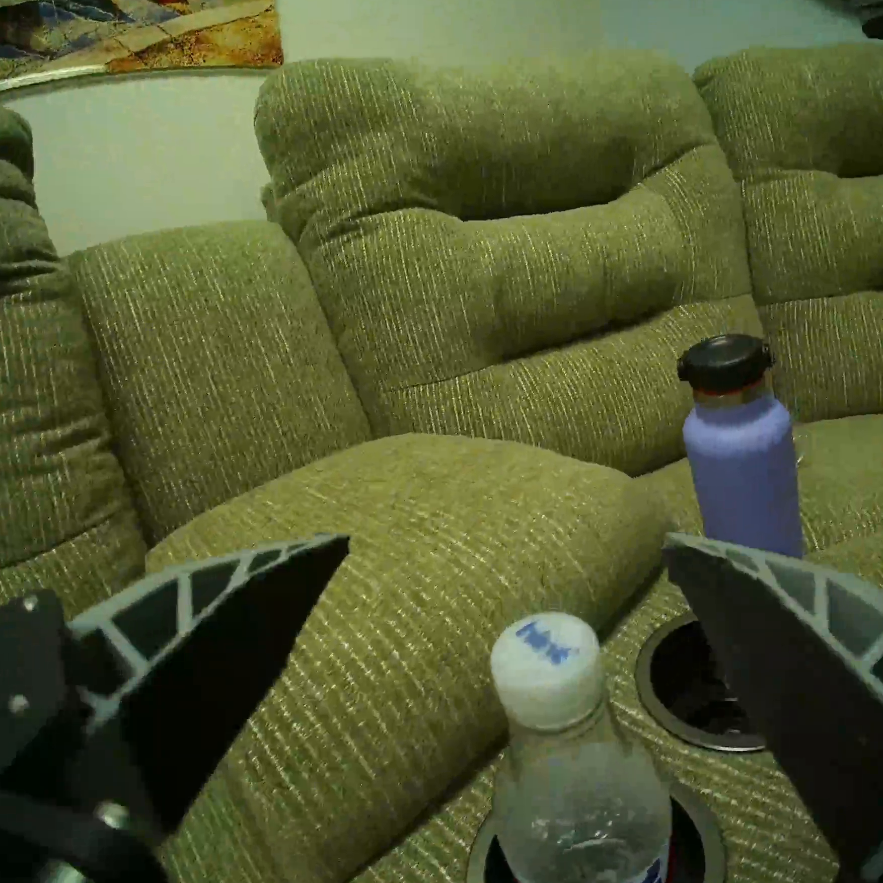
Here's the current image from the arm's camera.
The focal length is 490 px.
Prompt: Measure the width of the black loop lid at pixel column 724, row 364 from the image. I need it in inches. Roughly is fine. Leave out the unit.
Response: 2

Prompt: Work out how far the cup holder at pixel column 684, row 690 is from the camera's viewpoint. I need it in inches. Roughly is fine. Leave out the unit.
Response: 11

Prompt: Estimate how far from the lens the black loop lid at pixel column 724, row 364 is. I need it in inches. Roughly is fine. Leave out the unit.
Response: 12

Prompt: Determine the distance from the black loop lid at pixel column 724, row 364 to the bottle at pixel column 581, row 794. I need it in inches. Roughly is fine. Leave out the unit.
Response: 9

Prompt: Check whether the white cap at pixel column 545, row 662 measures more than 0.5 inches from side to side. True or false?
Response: true

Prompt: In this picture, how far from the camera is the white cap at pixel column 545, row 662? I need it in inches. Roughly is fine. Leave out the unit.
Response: 6

